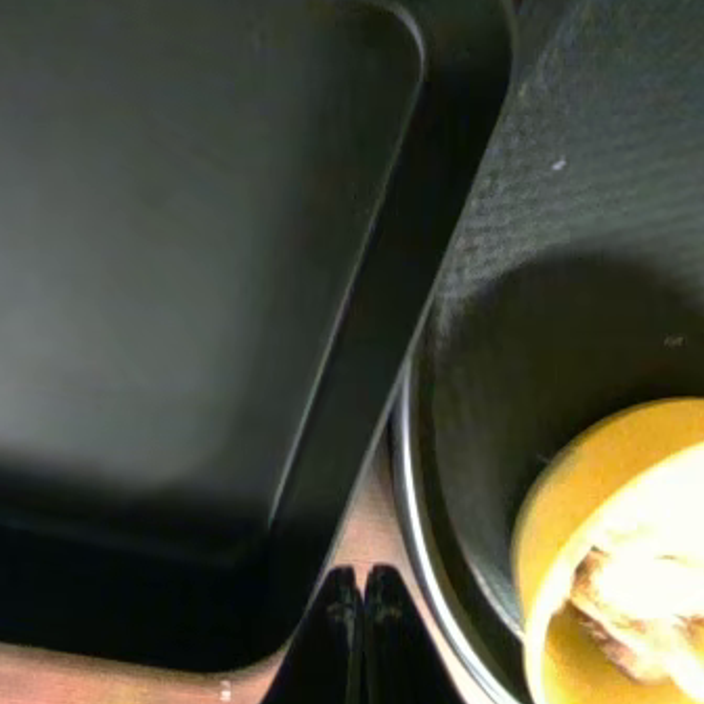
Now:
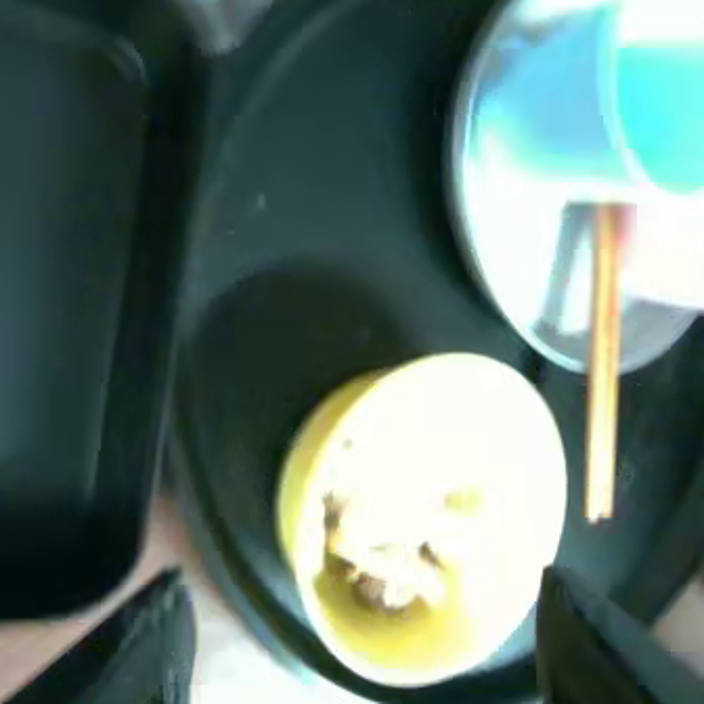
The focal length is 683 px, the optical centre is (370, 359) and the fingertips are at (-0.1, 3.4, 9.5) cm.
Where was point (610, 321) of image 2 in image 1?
out of view
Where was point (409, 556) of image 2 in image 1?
[673, 630]
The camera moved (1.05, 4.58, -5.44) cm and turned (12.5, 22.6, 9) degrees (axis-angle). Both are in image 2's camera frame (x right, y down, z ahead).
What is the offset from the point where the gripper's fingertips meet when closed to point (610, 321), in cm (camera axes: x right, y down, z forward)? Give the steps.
In image 1: out of view, so can't triangulate
Depth by eye ~ 32.2 cm
Right of the camera = (x - centre x) * depth / focal length = (610 - 370) * 32.2 / 683 = 11.3 cm
Down from the camera = (y - centre y) * depth / focal length = (321 - 359) * 32.2 / 683 = -1.8 cm
From the fingertips = (right, down, depth) - fingertips = (11.3, -1.8, 32.2) - (-0.1, 3.4, 9.5) = (11.4, -5.2, 22.7) cm
Between the fingers? no
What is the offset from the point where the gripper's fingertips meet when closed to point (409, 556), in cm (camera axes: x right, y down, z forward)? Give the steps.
In image 1: (673, 630)
Lens distortion: small
Corrected for the turn = (673, 630) rotated by (-12.5, -22.6, -9) degrees = (450, 750)
Parallax in y = 750 - 556 = 194 px
Pixels from centre = 750 - 359 = 391 px
Depth = (focal length * move down - pixels from centre * move ahead) / parallax = (683 * 4.58 - 391 * (-5.44)) / 194 = (3128.14 - (-2127.04)) / 194 = 5255.18 / 194 = 27.1 cm
Right of the camera = (x - centre x) * depth / focal length = (409 - 370) * 27.1 / 683 = 1.5 cm
Down from the camera = (y - centre y) * depth / focal length = (556 - 359) * 27.1 / 683 = 7.8 cm
From the fingertips = (right, down, depth) - fingertips = (1.5, 7.8, 27.1) - (-0.1, 3.4, 9.5) = (1.6, 4.4, 17.6) cm
Between the fingers? no
